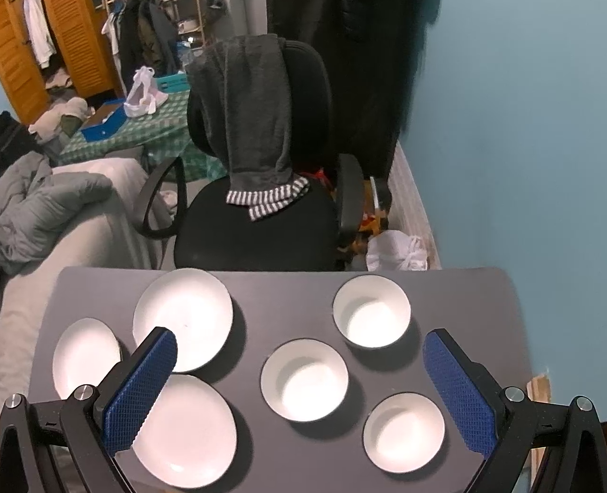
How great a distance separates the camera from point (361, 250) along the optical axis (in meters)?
0.95

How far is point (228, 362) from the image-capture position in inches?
15.31

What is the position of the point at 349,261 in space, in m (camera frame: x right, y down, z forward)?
(0.151, 0.048, 0.955)

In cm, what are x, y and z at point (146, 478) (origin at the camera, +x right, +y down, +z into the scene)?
(-22.1, 32.6, 27.1)

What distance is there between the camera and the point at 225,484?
0.29 metres

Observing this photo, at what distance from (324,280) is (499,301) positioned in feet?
1.03

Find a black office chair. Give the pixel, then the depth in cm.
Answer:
[261, 227], 79.2 cm

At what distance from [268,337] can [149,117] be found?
59.89 inches

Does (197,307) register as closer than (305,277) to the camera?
Yes

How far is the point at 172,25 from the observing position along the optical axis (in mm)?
1369

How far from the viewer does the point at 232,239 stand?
0.77m

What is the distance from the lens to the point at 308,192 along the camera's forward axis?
85.7 centimetres

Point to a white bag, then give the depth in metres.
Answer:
(396, 250), 0.853 metres

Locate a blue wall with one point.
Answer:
(550, 132)

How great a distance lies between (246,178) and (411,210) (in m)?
0.58

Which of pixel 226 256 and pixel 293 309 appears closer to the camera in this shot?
pixel 293 309

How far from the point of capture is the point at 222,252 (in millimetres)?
749

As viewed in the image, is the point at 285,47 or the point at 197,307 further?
the point at 285,47

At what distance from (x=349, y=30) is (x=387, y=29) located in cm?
12.6

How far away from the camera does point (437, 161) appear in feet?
2.47
